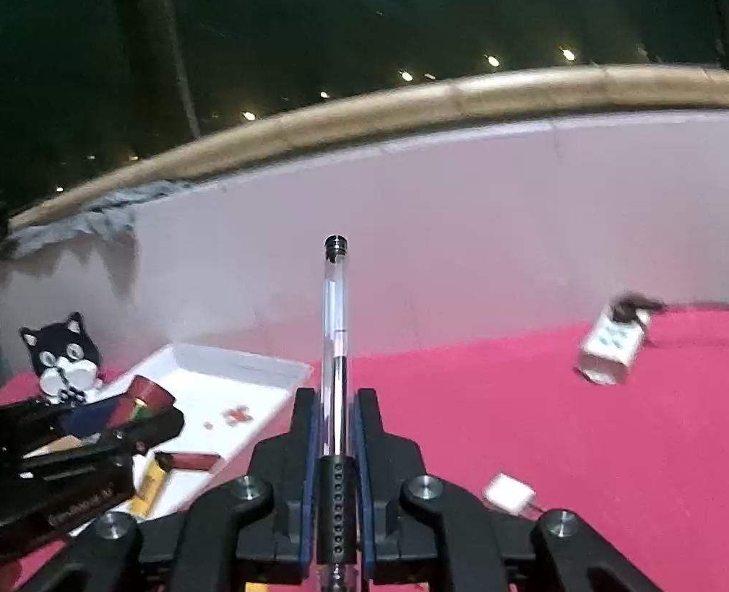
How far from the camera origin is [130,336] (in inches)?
23.82

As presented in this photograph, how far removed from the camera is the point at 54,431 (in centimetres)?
19.7

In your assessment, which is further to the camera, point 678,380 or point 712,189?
point 712,189

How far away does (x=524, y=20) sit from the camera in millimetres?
567

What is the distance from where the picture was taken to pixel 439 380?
48.5 centimetres

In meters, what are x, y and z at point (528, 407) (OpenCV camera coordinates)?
(0.161, 0.109, 0.406)

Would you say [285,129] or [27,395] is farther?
[27,395]

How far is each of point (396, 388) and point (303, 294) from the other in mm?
162

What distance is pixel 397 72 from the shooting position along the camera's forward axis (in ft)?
2.03

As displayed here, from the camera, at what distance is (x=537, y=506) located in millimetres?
297

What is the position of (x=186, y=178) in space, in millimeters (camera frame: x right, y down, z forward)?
(-233, -154, 536)

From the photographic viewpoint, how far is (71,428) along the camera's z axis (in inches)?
7.89

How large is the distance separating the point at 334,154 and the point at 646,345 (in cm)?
42.2

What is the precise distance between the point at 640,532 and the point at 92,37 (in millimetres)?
925

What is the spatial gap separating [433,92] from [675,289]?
0.40 metres

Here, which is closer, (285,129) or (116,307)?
(285,129)

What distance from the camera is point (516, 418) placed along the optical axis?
39.6 cm
